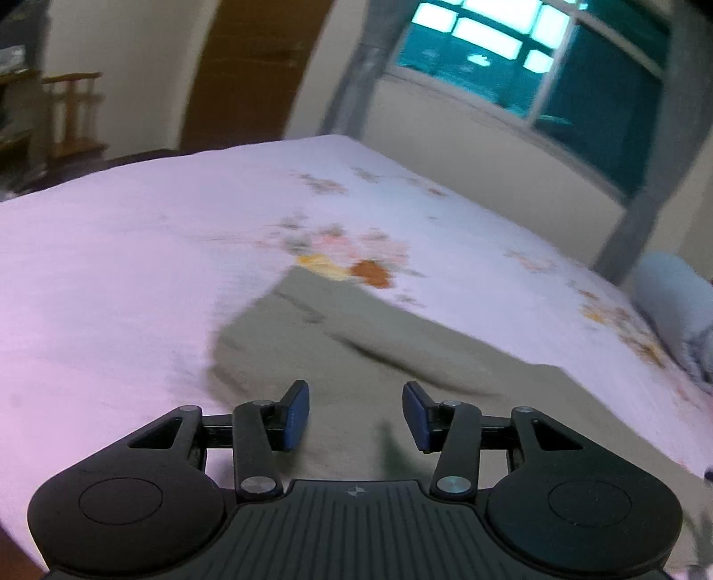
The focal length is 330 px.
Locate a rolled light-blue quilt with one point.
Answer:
(673, 304)

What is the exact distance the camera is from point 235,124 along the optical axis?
1750 mm

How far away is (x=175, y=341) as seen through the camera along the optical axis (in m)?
0.22

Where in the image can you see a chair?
(71, 116)

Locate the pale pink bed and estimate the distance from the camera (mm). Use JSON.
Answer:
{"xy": [112, 268], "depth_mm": 237}

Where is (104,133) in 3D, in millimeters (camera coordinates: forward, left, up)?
(1337, 1521, 1063)

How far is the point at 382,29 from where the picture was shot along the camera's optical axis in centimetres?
123.5

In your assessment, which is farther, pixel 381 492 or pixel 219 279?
pixel 219 279

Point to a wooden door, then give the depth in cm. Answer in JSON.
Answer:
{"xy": [250, 67], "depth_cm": 155.9}

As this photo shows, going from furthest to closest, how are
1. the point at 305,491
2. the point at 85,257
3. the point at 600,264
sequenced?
1. the point at 600,264
2. the point at 85,257
3. the point at 305,491

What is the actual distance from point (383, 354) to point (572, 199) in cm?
184.2

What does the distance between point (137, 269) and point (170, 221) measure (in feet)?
0.35

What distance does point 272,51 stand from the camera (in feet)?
4.89

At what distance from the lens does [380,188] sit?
2.605 ft

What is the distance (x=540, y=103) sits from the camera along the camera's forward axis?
137.1cm

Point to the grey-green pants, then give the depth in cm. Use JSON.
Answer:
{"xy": [357, 357], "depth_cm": 23.2}

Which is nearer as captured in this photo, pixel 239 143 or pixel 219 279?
pixel 219 279

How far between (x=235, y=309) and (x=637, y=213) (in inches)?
81.42

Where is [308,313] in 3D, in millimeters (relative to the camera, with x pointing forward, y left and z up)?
(250, 39, -2)

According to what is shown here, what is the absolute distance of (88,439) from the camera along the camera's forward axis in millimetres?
128

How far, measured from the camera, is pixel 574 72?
4.005ft

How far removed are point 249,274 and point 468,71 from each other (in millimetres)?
1831
